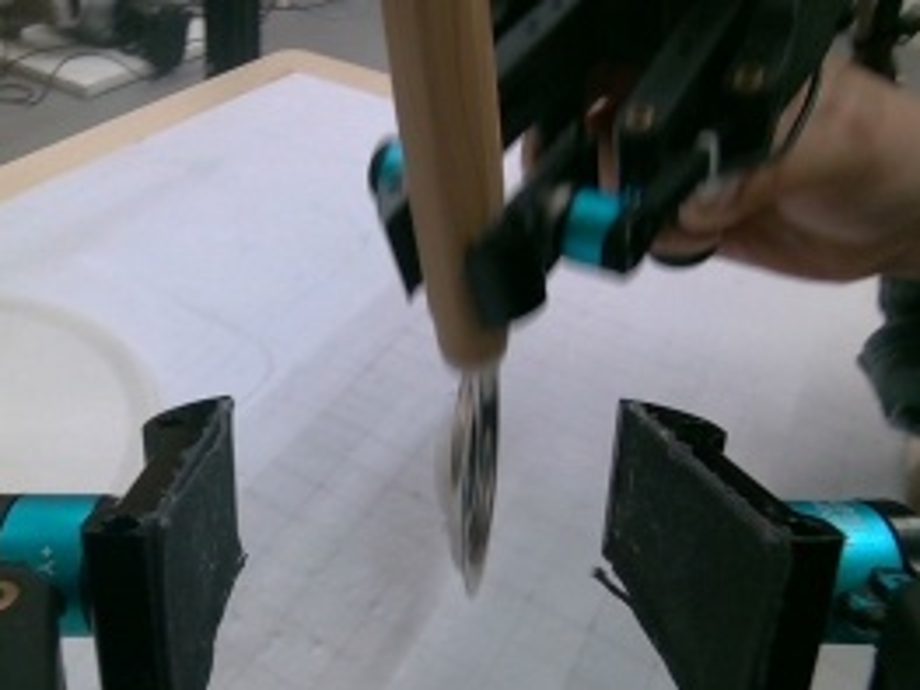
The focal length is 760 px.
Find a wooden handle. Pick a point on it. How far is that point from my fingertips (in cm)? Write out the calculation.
Where the fingertips would meet: at (414, 470), depth ≈ 11.4 cm
Wooden handle: at (428, 75), depth ≈ 12.7 cm
Ahead = object depth − fingertip depth = 12.7 − 11.4 = 1.3 cm
Right of the fingertips ≈ 0.4 cm
Down from the fingertips ≈ -6.5 cm
Distance = √(ahead² + right² + down²) = √(1.3² + 0.4² + (-6.5)²) = 6.6 cm
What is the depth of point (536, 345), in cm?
39.8
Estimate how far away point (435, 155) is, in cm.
13.5
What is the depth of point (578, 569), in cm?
29.5
